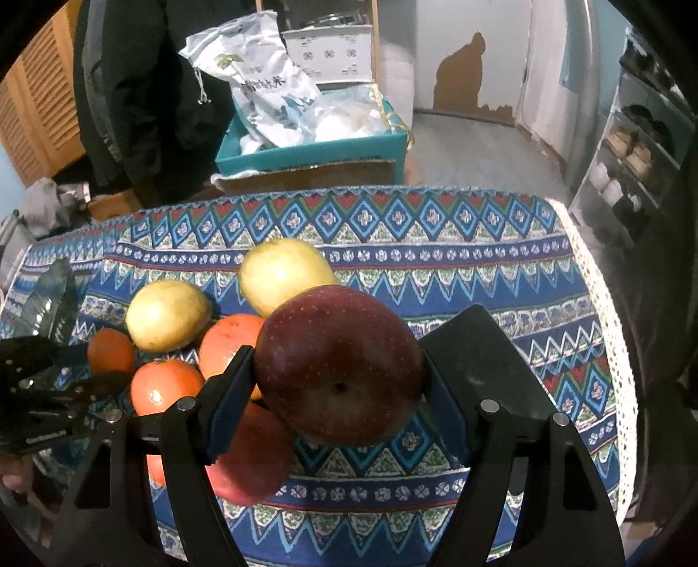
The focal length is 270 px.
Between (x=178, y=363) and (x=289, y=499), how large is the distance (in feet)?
0.42

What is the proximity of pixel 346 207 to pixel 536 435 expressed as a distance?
0.26 meters

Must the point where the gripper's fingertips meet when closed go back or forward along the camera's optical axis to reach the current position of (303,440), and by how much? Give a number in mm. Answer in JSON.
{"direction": "forward", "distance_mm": 44}

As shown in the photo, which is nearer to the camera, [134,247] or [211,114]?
[134,247]

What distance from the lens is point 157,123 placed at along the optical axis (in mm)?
449

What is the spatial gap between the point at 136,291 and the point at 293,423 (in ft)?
0.86

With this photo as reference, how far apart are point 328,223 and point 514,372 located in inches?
8.72

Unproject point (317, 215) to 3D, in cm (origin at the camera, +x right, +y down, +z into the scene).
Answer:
(-2.0, -6.8, 27.0)

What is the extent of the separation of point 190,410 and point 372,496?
151 millimetres

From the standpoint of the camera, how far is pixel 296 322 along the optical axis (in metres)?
0.09

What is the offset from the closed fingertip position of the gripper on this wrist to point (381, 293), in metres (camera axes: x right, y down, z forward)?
(0.038, -0.027, 0.109)

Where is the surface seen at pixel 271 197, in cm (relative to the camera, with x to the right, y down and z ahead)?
(-7.5, -9.5, 28.7)

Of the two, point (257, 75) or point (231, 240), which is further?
point (257, 75)

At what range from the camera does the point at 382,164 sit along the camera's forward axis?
45.7cm

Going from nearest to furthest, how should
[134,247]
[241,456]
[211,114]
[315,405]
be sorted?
[315,405]
[241,456]
[134,247]
[211,114]

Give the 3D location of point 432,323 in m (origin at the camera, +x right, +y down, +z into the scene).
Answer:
(0.081, 0.035, 0.218)

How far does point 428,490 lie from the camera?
0.14m

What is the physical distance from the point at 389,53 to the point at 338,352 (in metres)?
1.06

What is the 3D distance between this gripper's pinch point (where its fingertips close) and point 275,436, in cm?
6.3

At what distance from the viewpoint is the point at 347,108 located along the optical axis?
0.42m

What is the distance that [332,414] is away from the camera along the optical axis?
8.9cm

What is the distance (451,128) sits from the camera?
118.4 cm

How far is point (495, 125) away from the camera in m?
1.23

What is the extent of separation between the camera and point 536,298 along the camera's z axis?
206 millimetres

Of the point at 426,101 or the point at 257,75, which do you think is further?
the point at 426,101

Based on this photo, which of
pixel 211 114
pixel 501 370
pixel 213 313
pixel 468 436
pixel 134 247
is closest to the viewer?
pixel 468 436

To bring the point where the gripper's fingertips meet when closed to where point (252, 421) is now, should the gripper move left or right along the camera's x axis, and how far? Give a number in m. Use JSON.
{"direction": "left", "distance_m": 0.049}
